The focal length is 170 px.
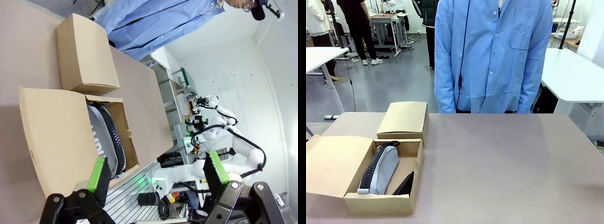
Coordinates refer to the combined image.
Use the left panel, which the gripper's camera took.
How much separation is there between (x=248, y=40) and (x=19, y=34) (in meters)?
3.968

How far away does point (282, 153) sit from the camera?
2575 mm

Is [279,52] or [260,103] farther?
[260,103]

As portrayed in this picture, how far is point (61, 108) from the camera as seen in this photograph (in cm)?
31.7

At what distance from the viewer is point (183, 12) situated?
2.334ft

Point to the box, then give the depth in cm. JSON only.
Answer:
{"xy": [51, 141], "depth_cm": 26.6}

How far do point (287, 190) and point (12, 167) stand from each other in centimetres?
408.6

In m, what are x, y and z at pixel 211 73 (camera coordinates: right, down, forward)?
(1.328, -0.809, 3.393)

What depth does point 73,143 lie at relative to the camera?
0.320 m

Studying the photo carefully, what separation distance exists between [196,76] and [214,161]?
11.929 feet

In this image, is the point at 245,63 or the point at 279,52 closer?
the point at 279,52

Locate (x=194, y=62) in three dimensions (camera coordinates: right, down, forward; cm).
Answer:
(100.5, -110.6, 355.1)

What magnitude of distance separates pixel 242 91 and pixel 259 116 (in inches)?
24.20

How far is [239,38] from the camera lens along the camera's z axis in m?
3.042

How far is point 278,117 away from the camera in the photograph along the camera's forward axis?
106.28 inches

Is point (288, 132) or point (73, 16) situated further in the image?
point (288, 132)

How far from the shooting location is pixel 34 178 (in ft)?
0.974

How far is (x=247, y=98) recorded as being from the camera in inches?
119.79
